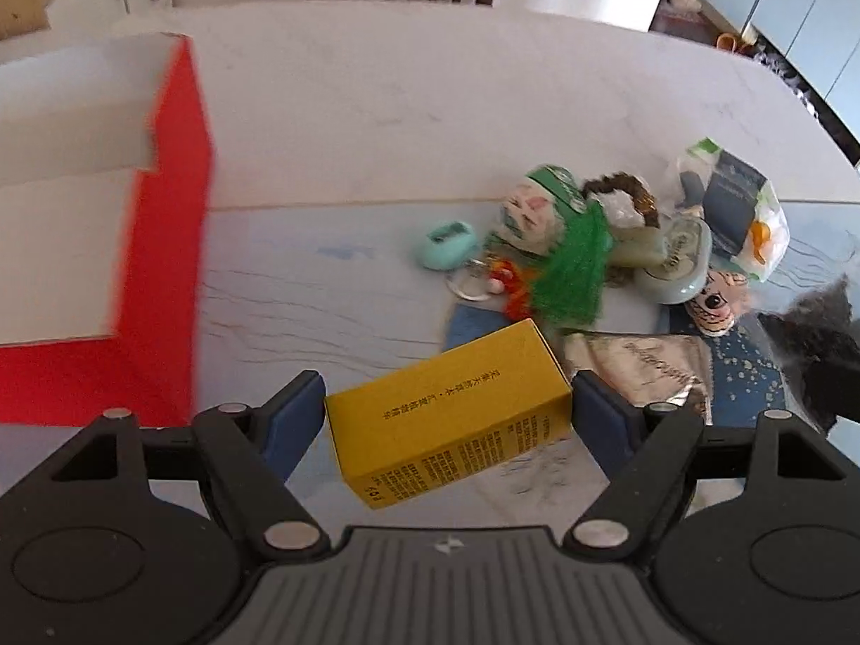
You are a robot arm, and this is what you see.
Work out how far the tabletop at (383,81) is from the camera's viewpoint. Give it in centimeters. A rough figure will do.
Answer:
It's about 45 centimeters away.
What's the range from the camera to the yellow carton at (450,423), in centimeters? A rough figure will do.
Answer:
The camera is 13 centimeters from the yellow carton at (450,423).
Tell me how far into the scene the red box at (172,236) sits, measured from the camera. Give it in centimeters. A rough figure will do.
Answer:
25 centimeters from the camera.
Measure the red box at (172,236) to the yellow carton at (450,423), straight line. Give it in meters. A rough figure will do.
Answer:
Best guess: 0.20 meters.
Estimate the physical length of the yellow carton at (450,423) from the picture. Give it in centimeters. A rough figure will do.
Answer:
6 centimeters.
